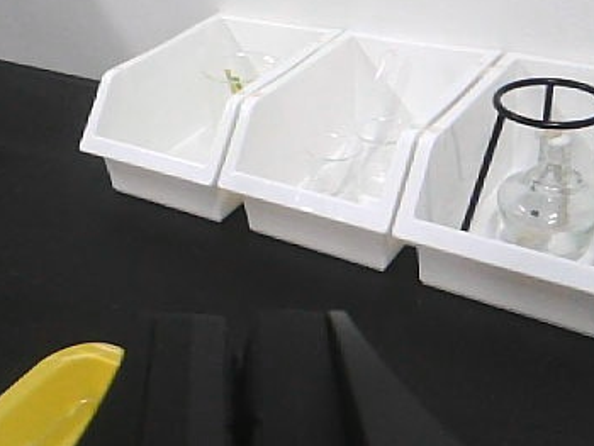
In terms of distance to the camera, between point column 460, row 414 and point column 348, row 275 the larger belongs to point column 348, row 275.
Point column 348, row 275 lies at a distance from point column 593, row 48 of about twenty-eight centimetres.
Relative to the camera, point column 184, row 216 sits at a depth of seventy-five centimetres.
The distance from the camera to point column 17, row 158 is eighty-seven centimetres.
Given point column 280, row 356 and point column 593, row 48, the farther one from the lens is point column 593, row 48.
